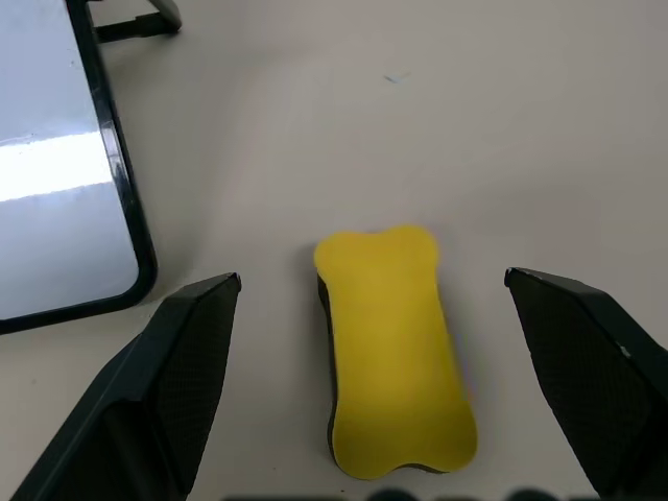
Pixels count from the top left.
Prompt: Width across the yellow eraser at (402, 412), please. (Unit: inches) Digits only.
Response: 1.3

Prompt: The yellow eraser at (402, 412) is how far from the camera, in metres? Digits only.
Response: 0.105

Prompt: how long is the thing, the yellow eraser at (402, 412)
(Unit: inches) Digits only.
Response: 2.4

